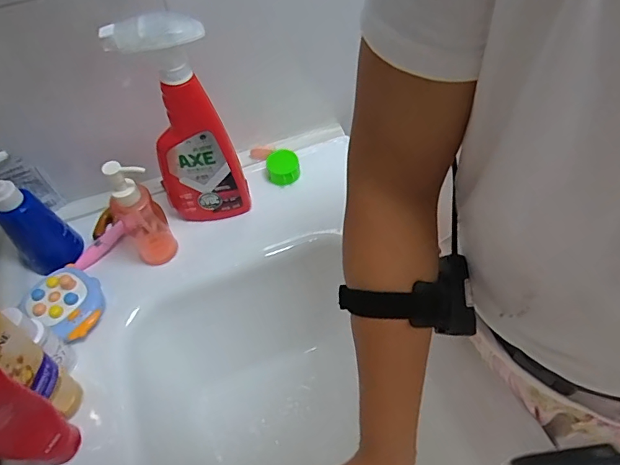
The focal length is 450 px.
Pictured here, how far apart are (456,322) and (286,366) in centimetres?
27.8

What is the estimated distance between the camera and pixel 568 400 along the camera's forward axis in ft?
1.316

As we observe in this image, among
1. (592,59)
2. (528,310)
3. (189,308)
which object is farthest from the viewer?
(189,308)

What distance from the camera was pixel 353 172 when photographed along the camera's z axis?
360mm

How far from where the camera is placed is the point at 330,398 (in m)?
0.592

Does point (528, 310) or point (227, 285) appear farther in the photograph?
point (227, 285)

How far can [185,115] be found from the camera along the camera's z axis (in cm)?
47.1

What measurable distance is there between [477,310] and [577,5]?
0.873 feet

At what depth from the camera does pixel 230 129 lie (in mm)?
650

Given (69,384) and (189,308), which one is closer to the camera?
(69,384)

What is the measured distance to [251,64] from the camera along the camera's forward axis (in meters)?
0.599

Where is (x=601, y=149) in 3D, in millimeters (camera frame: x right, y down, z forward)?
(139, -39, 217)

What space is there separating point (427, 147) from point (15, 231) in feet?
1.544

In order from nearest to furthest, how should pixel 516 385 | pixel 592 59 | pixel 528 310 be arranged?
pixel 592 59 → pixel 528 310 → pixel 516 385

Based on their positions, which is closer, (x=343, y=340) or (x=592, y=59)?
(x=592, y=59)

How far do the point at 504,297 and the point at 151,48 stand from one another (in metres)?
0.365

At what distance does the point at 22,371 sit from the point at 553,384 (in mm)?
465

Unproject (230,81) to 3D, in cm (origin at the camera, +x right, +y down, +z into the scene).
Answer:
(-10.4, -19.9, 59.9)

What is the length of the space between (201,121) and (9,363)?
28.7cm

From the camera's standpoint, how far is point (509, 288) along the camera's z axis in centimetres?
33.3

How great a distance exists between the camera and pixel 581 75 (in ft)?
0.661

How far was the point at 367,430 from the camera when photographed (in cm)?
36.1

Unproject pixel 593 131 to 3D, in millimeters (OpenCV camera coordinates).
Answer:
(133, -48, 214)
